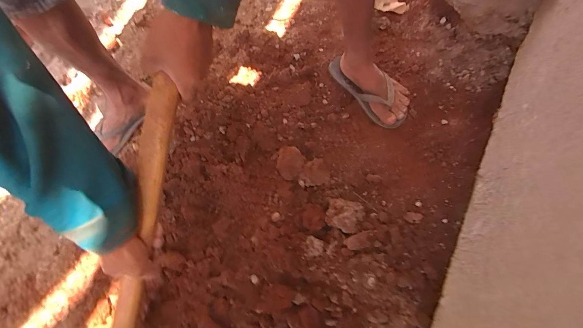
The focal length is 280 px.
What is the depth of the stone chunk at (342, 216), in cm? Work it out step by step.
Opposite edges: (325, 214), (365, 214)
True span ≈ 8.6 cm
Span in the image = 365 - 325 = 40 px
Distance = focal length · true span / span in the image = 280 · 8.6 / 40 = 60.2 cm
